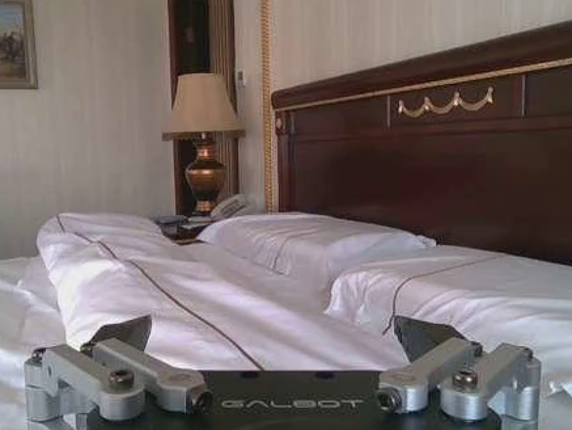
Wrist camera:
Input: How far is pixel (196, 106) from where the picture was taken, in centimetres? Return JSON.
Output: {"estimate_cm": 250.2}
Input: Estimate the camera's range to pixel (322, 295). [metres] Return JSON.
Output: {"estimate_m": 1.283}
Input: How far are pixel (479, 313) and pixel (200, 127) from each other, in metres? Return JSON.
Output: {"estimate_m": 1.856}
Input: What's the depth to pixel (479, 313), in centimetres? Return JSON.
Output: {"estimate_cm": 87.6}
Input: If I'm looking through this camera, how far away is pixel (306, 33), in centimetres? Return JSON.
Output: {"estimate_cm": 211.9}
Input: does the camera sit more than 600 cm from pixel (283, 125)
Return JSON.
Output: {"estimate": false}
